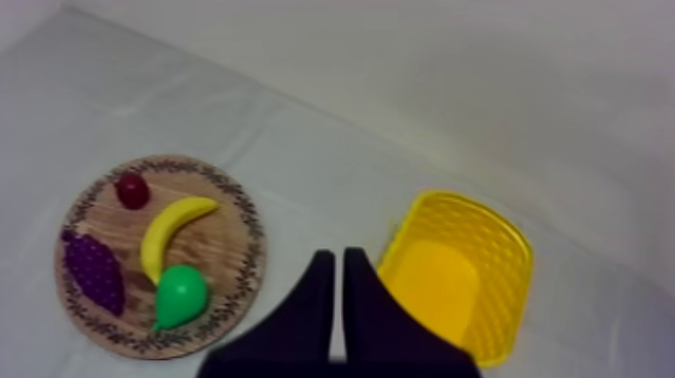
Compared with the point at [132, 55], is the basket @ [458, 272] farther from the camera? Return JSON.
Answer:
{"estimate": false}
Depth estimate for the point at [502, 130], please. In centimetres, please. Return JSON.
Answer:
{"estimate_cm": 58.5}
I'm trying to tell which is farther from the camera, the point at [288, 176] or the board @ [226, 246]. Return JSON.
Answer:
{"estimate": "point at [288, 176]"}
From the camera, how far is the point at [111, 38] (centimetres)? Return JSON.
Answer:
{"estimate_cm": 74.2}
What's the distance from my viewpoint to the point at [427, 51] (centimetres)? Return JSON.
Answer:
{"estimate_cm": 55.9}
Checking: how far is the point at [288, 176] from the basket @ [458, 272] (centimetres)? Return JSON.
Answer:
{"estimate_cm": 29.0}
